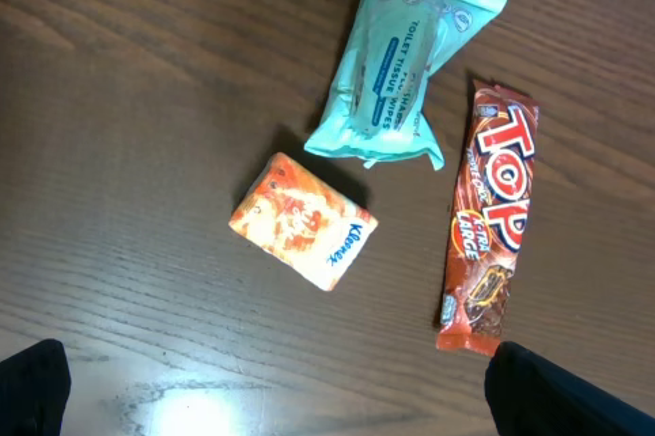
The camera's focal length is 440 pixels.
Q: How far ahead along the tool axis is the teal wipes pack at [424, 12] from the TCP?
A: 19.5cm
Q: Tell me the sideways distance I'd have to cover to line up with the teal wipes pack at [424, 12].
A: 8.2cm to the right
